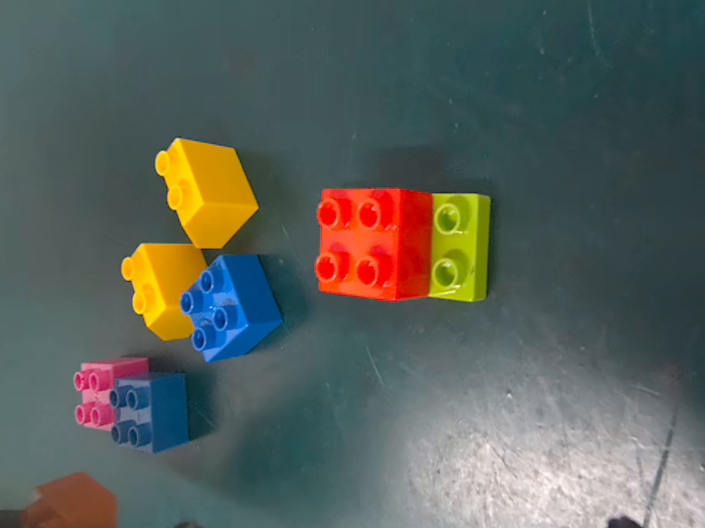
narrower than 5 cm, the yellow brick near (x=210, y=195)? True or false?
true
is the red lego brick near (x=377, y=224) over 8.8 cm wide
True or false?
false
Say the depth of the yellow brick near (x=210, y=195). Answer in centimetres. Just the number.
21.9
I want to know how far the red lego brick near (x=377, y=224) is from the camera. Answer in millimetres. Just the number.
167
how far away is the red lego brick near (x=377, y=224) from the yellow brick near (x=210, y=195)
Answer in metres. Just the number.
0.089
